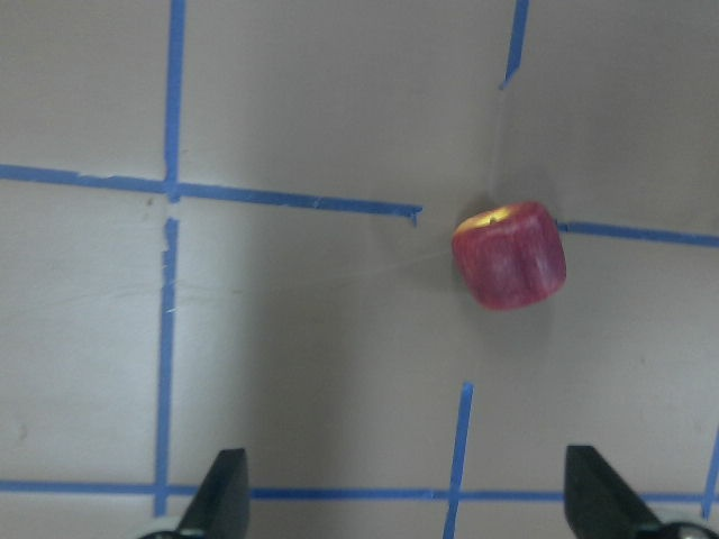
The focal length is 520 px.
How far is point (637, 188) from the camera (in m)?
0.420
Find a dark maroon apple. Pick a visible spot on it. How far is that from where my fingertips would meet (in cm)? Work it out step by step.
Where the fingertips would meet: at (402, 458), depth: about 16.0 cm
Dark maroon apple: at (508, 252), depth: about 35.0 cm
Ahead = object depth - fingertip depth = 35.0 - 16.0 = 19.0 cm
Right of the fingertips: about 8.5 cm
Down from the fingertips: about -7.1 cm
Distance = sqrt(ahead^2 + right^2 + down^2) = sqrt(19.0^2 + 8.5^2 + (-7.1)^2) = 22.0 cm
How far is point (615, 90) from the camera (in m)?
0.404
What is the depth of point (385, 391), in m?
0.420
